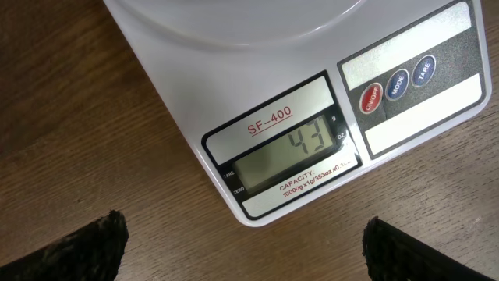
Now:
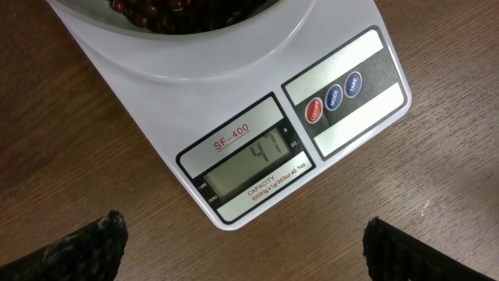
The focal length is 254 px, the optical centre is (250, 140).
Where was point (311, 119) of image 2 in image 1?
[366, 109]
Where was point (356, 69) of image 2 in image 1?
[431, 52]
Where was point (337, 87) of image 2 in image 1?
[403, 73]
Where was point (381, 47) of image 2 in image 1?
[469, 25]
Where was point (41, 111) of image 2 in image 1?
[49, 68]
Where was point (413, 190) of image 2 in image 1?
[465, 201]
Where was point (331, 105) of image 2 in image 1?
[393, 94]
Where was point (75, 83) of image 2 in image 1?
[89, 38]
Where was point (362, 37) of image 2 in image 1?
[447, 11]
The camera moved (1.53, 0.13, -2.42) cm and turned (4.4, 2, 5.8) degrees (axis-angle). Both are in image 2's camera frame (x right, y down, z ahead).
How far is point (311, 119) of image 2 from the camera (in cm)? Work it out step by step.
Match in image 1: (366, 109)
Lens distortion: small
With the camera's turn undone = (366, 109) rotated by (-4.4, -2, -5.8) degrees = (352, 118)
Parallax in x = 352 - 311 = 41 px
Pixels from centre = 352 - 250 = 102 px
Depth = (focal length * move right - pixels from centre * move ahead) / parallax = (254 * 1.53 - 102 * (-2.42)) / 41 = (388.62 - (-246.84)) / 41 = 635.46 / 41 = 15.5 cm
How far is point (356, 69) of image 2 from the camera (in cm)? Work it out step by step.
Match in image 1: (431, 52)
Lens distortion: small
With the camera's turn undone = (431, 52) rotated by (-4.4, -2, -5.8) degrees = (405, 59)
Parallax in x = 405 - 356 = 49 px
Pixels from centre = 405 - 250 = 155 px
Depth = (focal length * move right - pixels from centre * move ahead) / parallax = (254 * 1.53 - 155 * (-2.42)) / 49 = (388.62 - (-375.1)) / 49 = 763.72 / 49 = 15.6 cm
